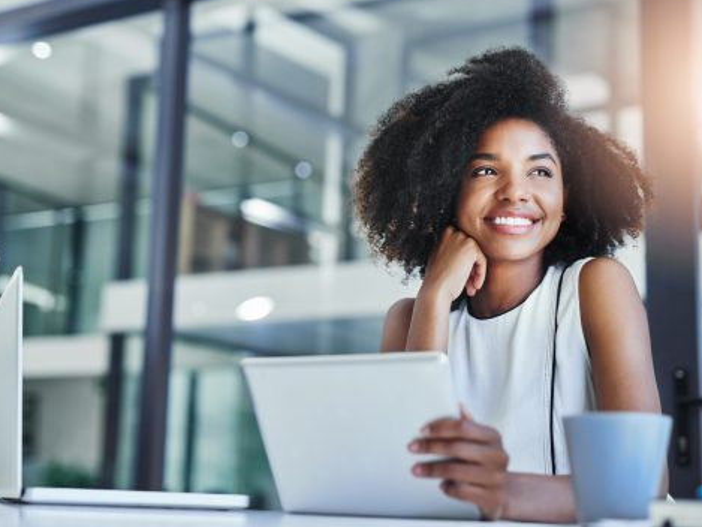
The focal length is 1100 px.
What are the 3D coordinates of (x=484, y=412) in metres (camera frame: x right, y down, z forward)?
(0.21, 0.23, 1.73)

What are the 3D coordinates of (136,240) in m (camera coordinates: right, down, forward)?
(-0.84, -0.09, 4.31)

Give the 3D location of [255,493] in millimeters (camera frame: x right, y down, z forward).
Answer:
(-375, 899, 4303)

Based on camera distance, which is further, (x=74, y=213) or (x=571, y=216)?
(x=74, y=213)

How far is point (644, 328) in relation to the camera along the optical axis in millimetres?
1634

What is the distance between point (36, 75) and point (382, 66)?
4.80 ft

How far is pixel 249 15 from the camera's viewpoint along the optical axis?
14.2 feet

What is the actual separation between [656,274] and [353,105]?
1758 millimetres

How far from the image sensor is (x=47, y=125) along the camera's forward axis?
457 cm

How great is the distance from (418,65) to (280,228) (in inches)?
32.7

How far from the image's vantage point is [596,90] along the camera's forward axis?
11.2 ft

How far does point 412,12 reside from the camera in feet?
13.4

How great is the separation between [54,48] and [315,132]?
114cm

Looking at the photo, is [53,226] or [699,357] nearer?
[699,357]

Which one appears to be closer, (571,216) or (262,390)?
(262,390)

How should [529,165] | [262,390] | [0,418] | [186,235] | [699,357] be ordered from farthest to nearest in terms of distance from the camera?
[186,235], [699,357], [529,165], [0,418], [262,390]

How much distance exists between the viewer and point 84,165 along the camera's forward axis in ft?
14.8

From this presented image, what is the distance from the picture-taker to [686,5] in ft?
9.50

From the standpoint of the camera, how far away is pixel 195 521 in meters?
1.10

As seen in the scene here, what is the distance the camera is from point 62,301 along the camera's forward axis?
14.6ft

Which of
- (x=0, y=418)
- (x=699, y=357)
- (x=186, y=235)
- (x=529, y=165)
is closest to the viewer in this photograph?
(x=0, y=418)

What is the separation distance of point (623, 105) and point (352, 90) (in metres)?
1.32

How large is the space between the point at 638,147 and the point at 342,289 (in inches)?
60.1
